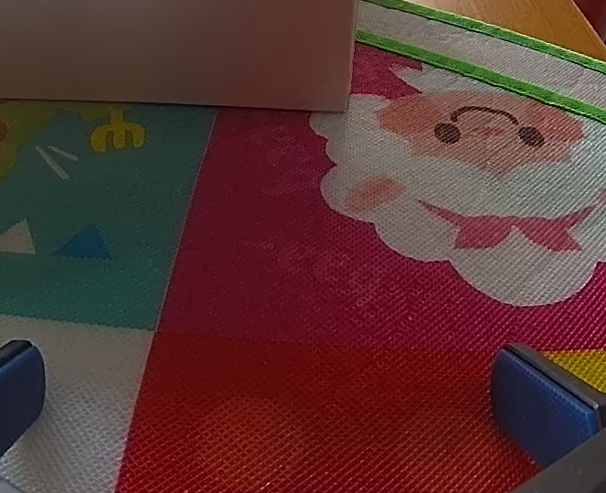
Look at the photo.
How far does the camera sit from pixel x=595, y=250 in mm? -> 192 millimeters
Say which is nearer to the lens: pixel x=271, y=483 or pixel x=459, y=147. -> pixel x=271, y=483
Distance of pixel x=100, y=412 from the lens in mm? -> 148 millimeters
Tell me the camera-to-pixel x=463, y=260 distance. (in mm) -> 188 millimeters
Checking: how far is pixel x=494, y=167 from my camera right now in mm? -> 220 millimeters
